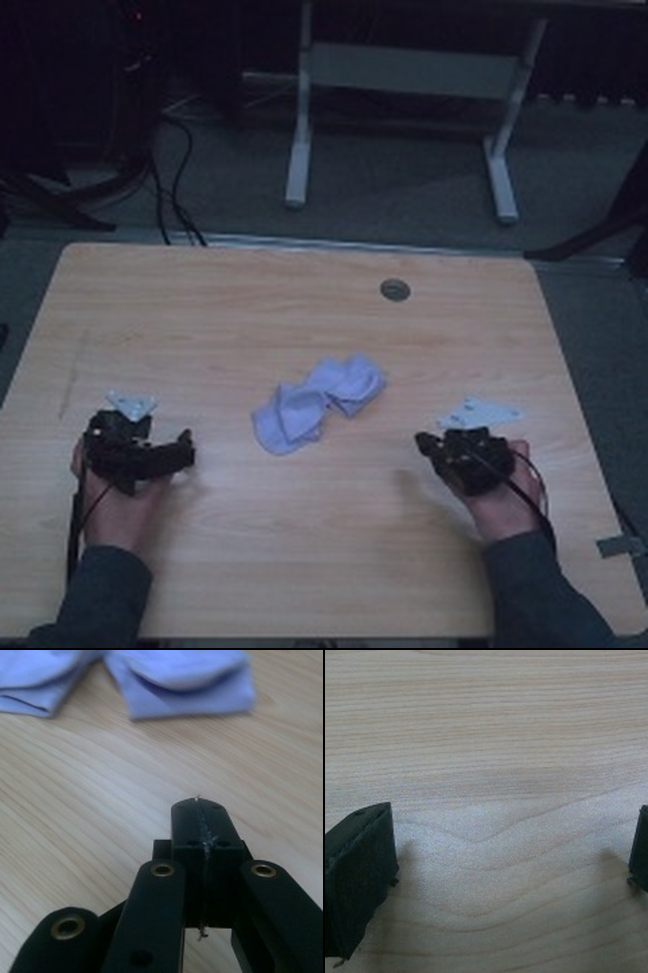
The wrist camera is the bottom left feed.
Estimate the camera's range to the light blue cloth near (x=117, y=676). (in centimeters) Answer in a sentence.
The camera sees the light blue cloth near (x=117, y=676) at a depth of 20.6 cm.
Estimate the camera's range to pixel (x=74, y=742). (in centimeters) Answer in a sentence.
The camera sees pixel (x=74, y=742) at a depth of 18.3 cm.
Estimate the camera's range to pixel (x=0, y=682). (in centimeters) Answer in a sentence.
The camera sees pixel (x=0, y=682) at a depth of 20.1 cm.
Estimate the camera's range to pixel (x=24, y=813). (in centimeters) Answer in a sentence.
The camera sees pixel (x=24, y=813) at a depth of 15.7 cm.
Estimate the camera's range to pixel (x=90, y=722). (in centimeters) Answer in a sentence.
The camera sees pixel (x=90, y=722) at a depth of 19.1 cm.
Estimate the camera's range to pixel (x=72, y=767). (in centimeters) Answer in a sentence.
The camera sees pixel (x=72, y=767) at a depth of 17.3 cm.
